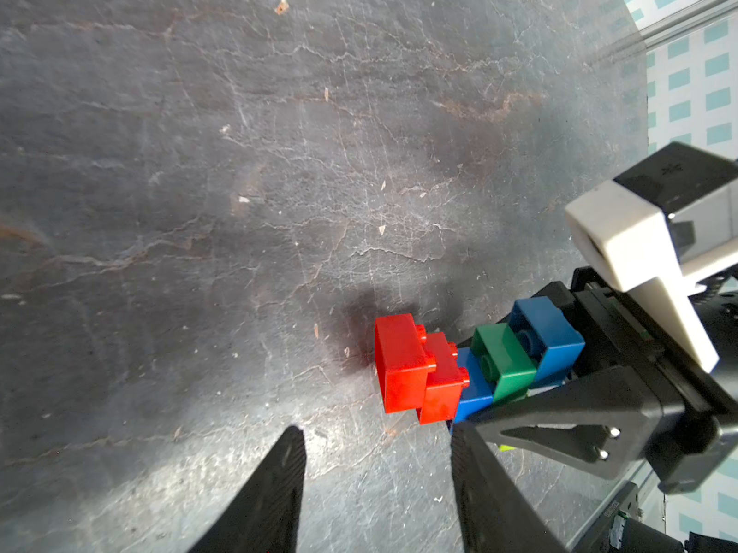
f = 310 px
camera depth of the blue stem brick at pixel <473, 395>: 6.3 inches.
the dark green bar at pixel <502, 361> z-depth: 6.3 inches.
the red bricks at pixel <413, 369> or the spot at pixel <327, 27> farther away: The spot at pixel <327, 27>.
distance from the red bricks at pixel <413, 369> to the blue arm brick at pixel <548, 335>: 2.9 inches.
the blue arm brick at pixel <548, 335> depth from viewpoint: 6.2 inches.
closest between the spot at pixel <74, 226> and the spot at pixel <401, 190>: The spot at pixel <74, 226>.
range to the spot at pixel <386, 37>: 7.3 inches.
Euclidean the blue stem brick at pixel <473, 395>–the dark green bar at pixel <502, 361>: 0.9 inches.
